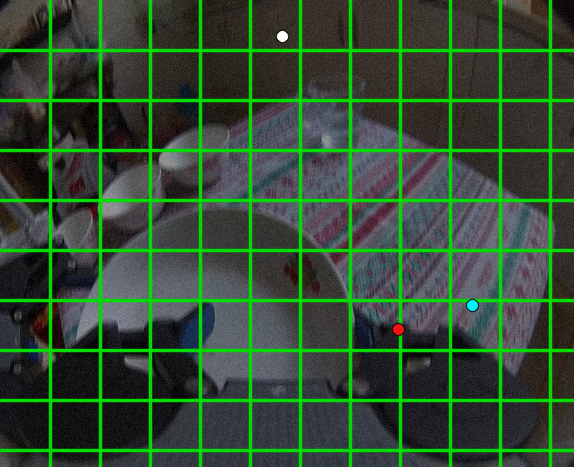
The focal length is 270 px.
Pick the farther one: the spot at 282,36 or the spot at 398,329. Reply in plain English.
The spot at 282,36, it's more distant.
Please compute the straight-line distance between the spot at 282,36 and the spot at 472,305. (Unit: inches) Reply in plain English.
Around 48.3 inches, point to point.
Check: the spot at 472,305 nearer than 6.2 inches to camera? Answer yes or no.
no
